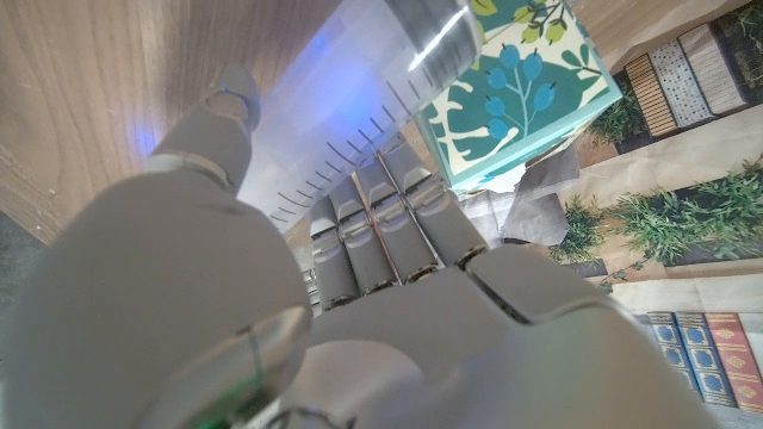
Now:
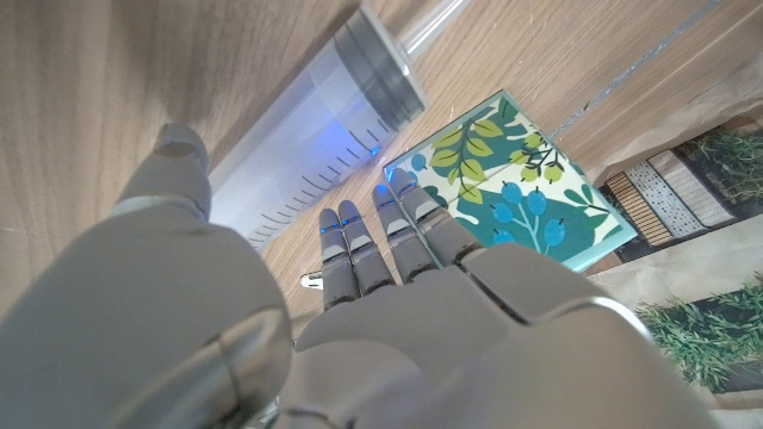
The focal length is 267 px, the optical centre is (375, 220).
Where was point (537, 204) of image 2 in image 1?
[532, 68]
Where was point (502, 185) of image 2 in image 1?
[501, 48]
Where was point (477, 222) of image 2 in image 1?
[471, 89]
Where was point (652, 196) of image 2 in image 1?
[670, 81]
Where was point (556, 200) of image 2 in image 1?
[552, 63]
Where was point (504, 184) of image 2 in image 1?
[504, 47]
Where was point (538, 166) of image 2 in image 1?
[541, 24]
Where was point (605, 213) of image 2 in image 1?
[596, 76]
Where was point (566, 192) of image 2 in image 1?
[564, 54]
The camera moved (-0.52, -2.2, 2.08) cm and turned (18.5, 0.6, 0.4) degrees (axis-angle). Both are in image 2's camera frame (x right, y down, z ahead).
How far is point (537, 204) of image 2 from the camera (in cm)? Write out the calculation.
Same point in image 1: (532, 68)
Lens distortion: small, but non-square pixels can throw off triangulation
Depth ≈ 17.0 cm
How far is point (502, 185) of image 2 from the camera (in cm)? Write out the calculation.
Same point in image 1: (501, 48)
Lens distortion: small, but non-square pixels can throw off triangulation
Depth ≈ 18.1 cm
